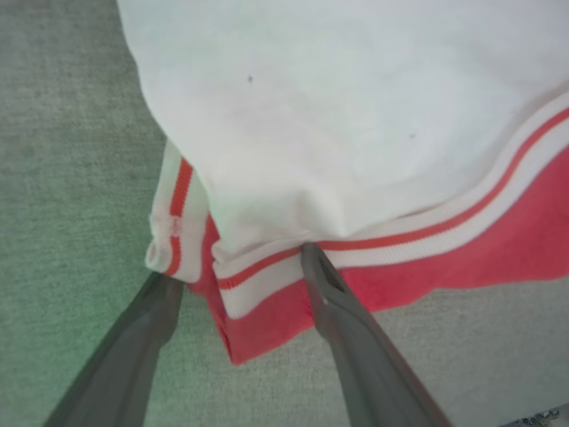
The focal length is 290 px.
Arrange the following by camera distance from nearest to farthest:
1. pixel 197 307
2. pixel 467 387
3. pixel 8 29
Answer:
pixel 8 29 < pixel 197 307 < pixel 467 387

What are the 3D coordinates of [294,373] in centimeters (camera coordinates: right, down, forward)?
(0.4, 6.3, 11.7)

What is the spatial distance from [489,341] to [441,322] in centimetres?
2.9

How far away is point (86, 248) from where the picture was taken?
0.281 feet

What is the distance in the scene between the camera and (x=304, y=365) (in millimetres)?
118

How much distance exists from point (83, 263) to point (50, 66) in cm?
5.9

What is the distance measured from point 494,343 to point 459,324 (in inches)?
0.89

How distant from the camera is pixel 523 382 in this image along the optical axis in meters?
0.150

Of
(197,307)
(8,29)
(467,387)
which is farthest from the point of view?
(467,387)

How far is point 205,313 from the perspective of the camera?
0.105m

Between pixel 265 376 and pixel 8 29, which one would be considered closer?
pixel 8 29

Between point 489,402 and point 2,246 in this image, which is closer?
point 2,246

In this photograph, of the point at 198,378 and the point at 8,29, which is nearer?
the point at 8,29

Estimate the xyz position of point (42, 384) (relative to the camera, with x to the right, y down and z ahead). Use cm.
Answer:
(-8.2, 5.9, 8.9)

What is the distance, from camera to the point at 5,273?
0.265 ft

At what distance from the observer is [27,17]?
6.7cm

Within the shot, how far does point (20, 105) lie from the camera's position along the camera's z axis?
2.81 inches

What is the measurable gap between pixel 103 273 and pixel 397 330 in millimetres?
116

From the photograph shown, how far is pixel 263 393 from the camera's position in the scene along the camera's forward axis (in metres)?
0.116

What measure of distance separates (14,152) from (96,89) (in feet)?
0.100

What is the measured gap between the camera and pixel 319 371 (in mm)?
120

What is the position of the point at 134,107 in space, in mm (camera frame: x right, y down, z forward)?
(-44, -31, 80)

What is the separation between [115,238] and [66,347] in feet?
0.136
